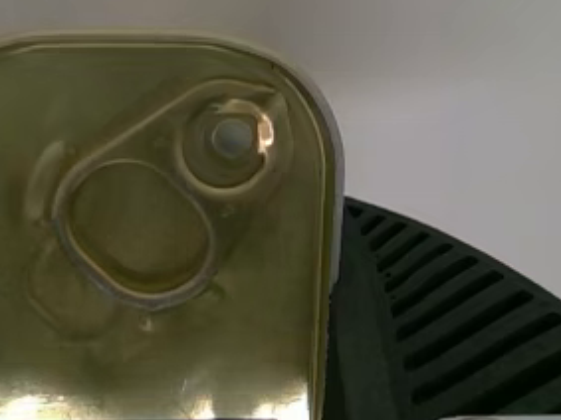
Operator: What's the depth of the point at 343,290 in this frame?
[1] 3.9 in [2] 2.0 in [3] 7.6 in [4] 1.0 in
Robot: 1
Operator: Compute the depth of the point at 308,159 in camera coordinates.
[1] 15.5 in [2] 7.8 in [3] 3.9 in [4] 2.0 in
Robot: 3
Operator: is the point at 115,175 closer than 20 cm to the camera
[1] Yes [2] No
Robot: 1
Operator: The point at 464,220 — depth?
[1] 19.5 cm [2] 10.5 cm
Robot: 1
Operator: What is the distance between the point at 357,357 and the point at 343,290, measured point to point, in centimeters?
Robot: 1.4 cm
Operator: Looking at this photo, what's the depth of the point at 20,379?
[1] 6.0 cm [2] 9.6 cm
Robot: 2
